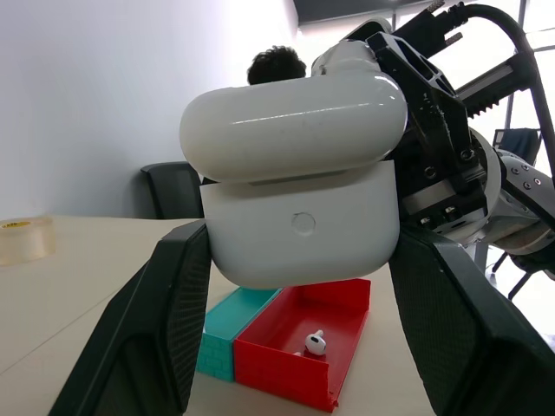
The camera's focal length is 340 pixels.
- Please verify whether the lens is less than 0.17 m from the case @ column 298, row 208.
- Yes.
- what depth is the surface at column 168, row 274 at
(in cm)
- 7 cm.
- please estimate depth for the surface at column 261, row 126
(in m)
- 0.07 m.
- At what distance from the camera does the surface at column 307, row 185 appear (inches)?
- 3 in.
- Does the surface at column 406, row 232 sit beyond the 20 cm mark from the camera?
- No.
